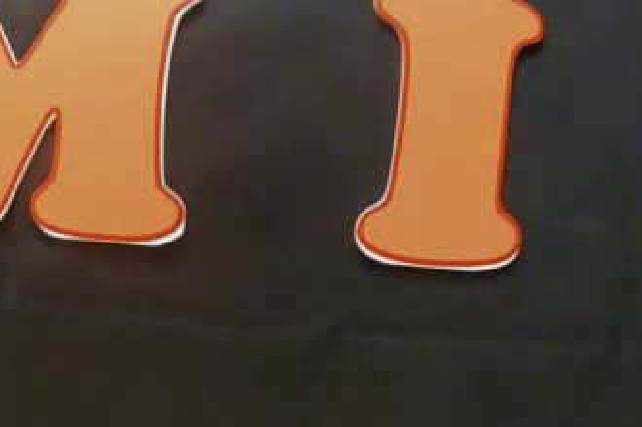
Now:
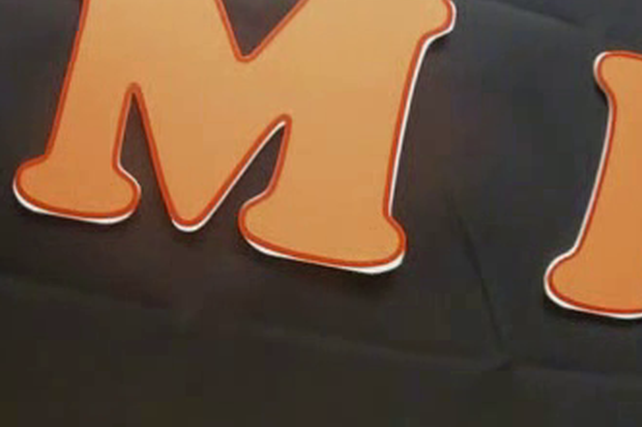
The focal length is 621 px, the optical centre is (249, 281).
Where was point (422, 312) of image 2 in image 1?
[230, 280]
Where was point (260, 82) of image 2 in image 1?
[32, 82]
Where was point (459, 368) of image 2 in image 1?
[277, 336]
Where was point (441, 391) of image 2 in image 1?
[265, 362]
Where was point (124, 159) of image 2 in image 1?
out of view
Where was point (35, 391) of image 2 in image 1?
out of view
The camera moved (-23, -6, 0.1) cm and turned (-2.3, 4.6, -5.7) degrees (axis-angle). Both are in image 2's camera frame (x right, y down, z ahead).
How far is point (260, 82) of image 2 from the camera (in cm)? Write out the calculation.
In image 1: (32, 82)
Lens distortion: too large to triangulate
Depth: about 50.6 cm
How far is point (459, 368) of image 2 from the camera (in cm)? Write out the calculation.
In image 1: (277, 336)
Lens distortion: too large to triangulate
Depth: about 57.7 cm
